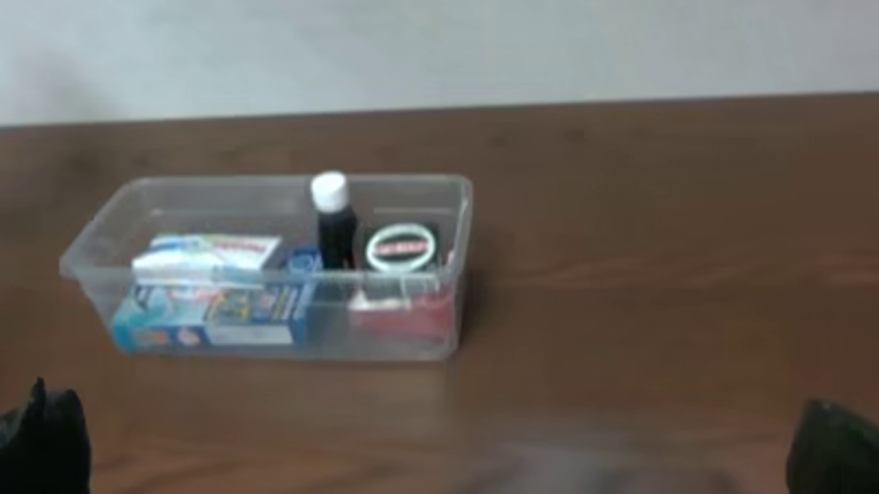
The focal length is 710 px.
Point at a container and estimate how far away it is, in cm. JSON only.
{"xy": [368, 315], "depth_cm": 54.0}
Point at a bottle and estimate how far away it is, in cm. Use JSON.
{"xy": [329, 184], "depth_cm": 57.9}
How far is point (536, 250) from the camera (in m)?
0.668
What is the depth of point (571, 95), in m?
0.902
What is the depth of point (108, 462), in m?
0.512
